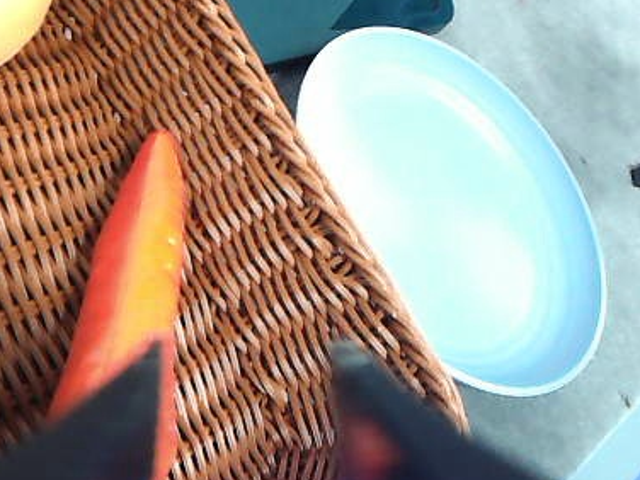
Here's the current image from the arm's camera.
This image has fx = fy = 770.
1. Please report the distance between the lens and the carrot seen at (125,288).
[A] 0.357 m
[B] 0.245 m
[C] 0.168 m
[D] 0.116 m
[B] 0.245 m
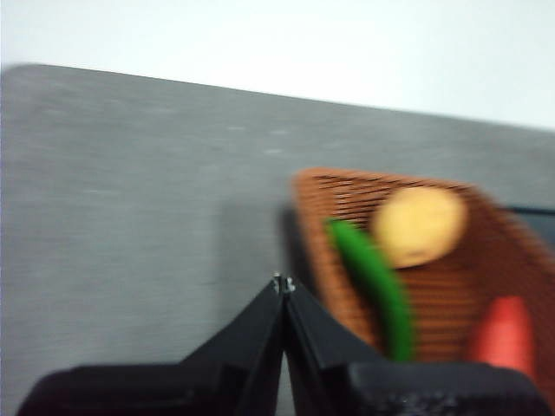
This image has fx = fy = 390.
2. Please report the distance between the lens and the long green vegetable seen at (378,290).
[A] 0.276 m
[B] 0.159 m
[A] 0.276 m
